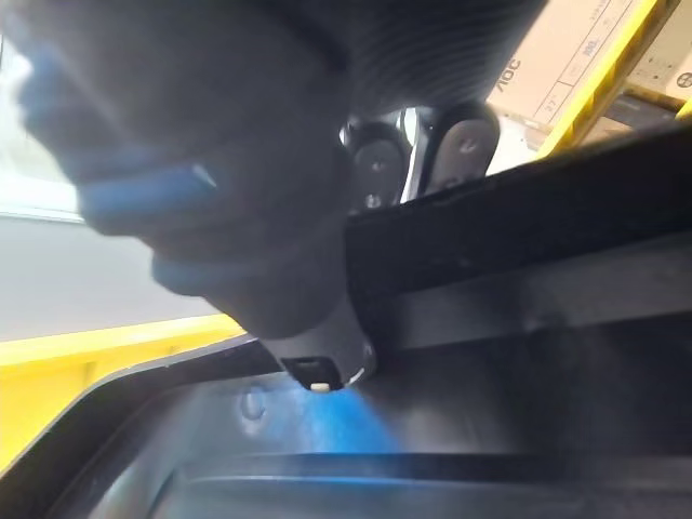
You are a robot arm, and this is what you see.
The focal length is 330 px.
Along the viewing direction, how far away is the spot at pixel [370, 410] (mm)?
107 mm
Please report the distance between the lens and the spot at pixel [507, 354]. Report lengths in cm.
9.7 cm
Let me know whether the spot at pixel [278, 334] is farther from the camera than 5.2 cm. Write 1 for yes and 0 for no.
1
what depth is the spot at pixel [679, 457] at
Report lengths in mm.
71 mm
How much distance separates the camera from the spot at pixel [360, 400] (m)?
0.109 m
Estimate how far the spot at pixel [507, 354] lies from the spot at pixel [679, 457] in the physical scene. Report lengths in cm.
4.1 cm
